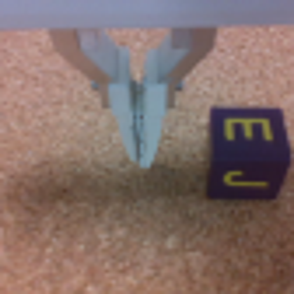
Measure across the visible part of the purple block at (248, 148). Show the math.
Real size ~ 4.4 cm
Endpoints: (248, 110), (248, 197)
Size in pixels = 197 - 110 = 87 px
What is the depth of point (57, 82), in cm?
26.1
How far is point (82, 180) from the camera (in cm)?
20.7
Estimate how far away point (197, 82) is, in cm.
25.4
